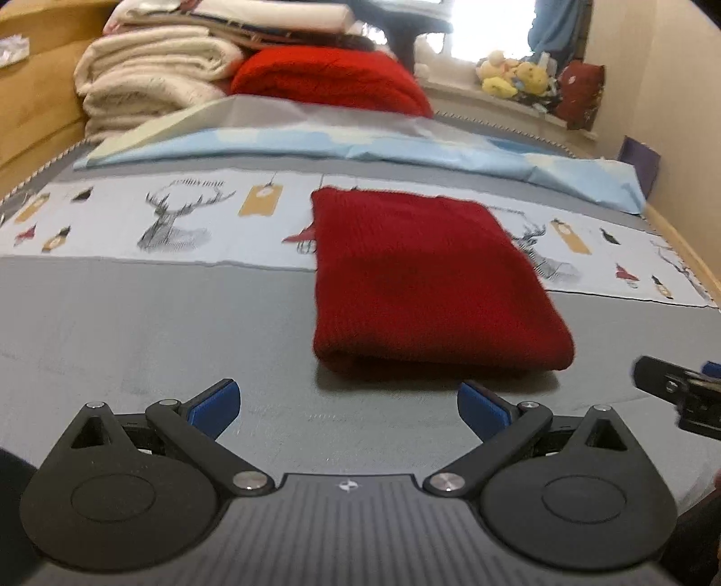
Question: Need the closer of the spot at x=174, y=189 and the grey bed sheet at x=135, y=325 to the camera.
Answer: the grey bed sheet at x=135, y=325

Question: Would the spot at x=498, y=244 be more than 7 inches from the camera in this shot?
Answer: yes

Question: Report the point-to-point distance between the spot at x=498, y=244 and the dark red knitted garment at x=424, y=275.
Answer: roughly 4.5 inches

Question: The grey bed sheet at x=135, y=325 is how far from the spot at x=499, y=354?
Answer: roughly 15.1 inches

Question: Tell me if the dark red knitted garment at x=424, y=275 is nearer to the camera than 30 inches.
Answer: yes

Question: Estimate the distance from the camera to the spot at x=499, y=354.
Answer: roughly 10.9 inches

